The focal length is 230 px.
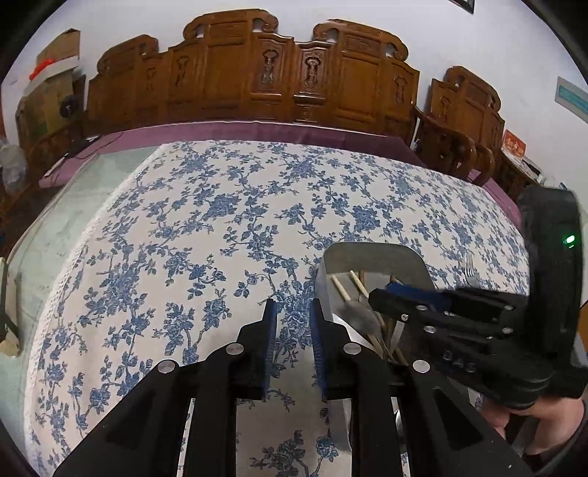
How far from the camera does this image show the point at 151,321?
0.20m

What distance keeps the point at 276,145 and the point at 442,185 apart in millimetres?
461

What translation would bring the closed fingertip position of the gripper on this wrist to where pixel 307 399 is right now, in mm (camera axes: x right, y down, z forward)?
(13, 101, 42)

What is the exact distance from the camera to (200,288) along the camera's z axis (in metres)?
0.24

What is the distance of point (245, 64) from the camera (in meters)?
0.84

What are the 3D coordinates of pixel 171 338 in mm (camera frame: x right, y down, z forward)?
(-125, 91, 194)

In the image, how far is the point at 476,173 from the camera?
2.311 feet

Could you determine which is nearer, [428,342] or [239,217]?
[428,342]

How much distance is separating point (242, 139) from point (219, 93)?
45.2 centimetres

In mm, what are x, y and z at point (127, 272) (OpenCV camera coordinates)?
(-216, 30, 236)

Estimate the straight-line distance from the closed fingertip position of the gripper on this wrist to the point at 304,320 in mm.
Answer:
105

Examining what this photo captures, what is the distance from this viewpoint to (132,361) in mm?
166

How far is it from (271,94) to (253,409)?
121.9cm

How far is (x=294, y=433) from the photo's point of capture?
0.489 ft

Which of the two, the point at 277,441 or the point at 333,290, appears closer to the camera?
the point at 277,441

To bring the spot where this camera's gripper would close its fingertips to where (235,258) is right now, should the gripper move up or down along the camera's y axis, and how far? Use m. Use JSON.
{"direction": "up", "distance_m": 0.023}

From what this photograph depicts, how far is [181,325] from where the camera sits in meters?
0.21

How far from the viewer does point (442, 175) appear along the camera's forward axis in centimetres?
55.6

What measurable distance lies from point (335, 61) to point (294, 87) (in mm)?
269

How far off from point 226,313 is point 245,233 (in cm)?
11.9

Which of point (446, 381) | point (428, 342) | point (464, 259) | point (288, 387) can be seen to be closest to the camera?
point (446, 381)

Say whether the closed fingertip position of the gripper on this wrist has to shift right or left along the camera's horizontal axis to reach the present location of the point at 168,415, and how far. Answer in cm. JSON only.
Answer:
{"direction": "left", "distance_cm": 3.8}

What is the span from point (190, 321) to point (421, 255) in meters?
0.33

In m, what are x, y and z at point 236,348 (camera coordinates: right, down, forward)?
(-0.022, 0.038, 0.079)

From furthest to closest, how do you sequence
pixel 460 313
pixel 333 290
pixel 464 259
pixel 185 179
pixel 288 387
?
1. pixel 185 179
2. pixel 464 259
3. pixel 333 290
4. pixel 288 387
5. pixel 460 313

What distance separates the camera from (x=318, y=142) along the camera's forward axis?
2.714ft

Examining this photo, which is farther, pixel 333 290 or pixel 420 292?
pixel 333 290
